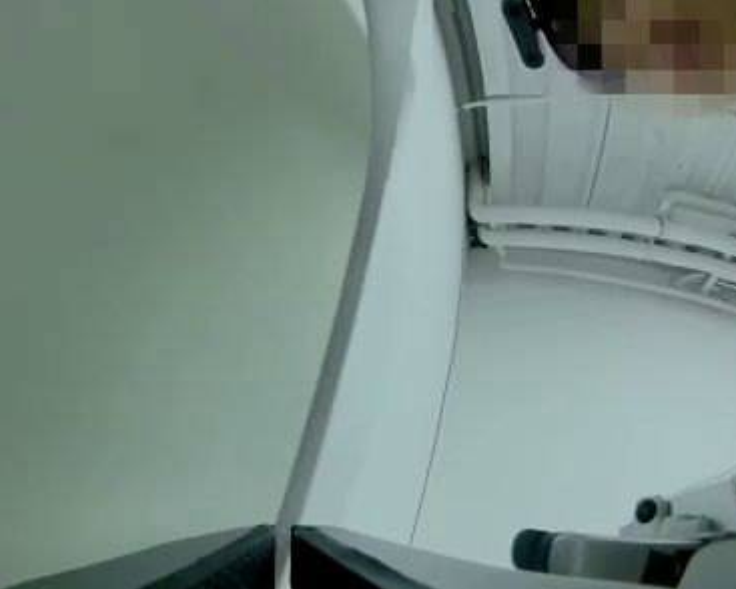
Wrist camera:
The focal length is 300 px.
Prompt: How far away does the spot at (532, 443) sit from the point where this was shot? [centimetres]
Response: 138.6

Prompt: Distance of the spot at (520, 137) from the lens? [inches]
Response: 63.2

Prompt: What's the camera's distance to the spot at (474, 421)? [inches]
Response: 58.9

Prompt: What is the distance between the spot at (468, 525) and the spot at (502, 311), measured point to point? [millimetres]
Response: 1176

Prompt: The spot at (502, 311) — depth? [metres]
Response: 1.810

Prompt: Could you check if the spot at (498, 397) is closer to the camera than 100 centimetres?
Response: no

